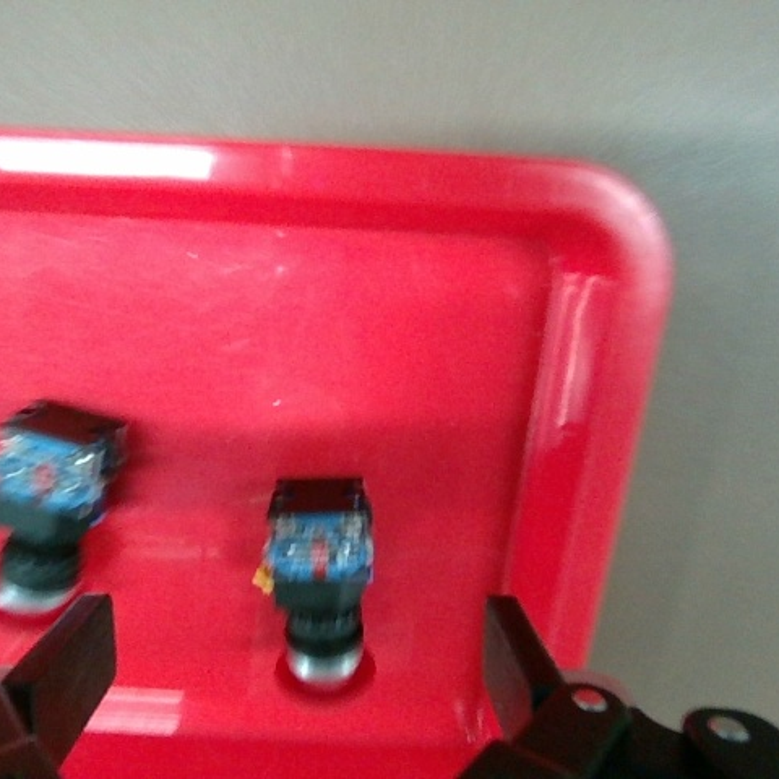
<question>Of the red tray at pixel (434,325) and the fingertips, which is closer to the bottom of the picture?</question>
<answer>The fingertips are nearer the bottom of the picture than the red tray at pixel (434,325).</answer>
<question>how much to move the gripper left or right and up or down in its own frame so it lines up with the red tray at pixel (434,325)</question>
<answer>Move the gripper 43 mm right and 82 mm up.</answer>
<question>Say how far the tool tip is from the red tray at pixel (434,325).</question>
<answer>109 mm from the fingertips.</answer>
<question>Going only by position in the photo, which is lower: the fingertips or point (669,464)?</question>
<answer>In the photo, the fingertips appear lower than point (669,464).</answer>
